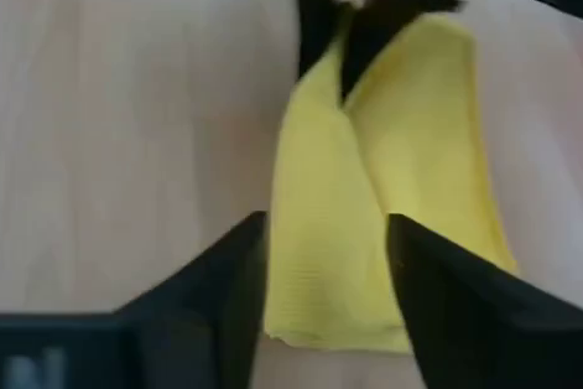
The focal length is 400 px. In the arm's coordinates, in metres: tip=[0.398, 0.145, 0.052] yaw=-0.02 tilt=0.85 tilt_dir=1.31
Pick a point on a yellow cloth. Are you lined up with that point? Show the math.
Yellow cloth: at (379, 157)
Spot straight below the gripper: (290, 265)
Offset right in the picture ≈ 0.048 m
Offset up in the picture ≈ 0.057 m
Picture right, in the arm's axes = (cos(yaw), sin(yaw)) = (cos(-0.02), sin(-0.02)) = (1.000, -0.020)
Picture up, in the arm's axes = (-sin(yaw), cos(yaw)) = (0.020, 1.000)
Move = offset right · picture right + offset up · picture up = 0.048 · (1.000, -0.020) + 0.057 · (0.020, 1.000) = (0.049, 0.056) m
New position = tip + move = (0.398, 0.145) + (0.049, 0.056) = (0.447, 0.201) m
Length of the move = √(0.049² + 0.056²) = 0.074 m
Lined up (within 0.02 m)? 0.074 ≥ 0.02, so no
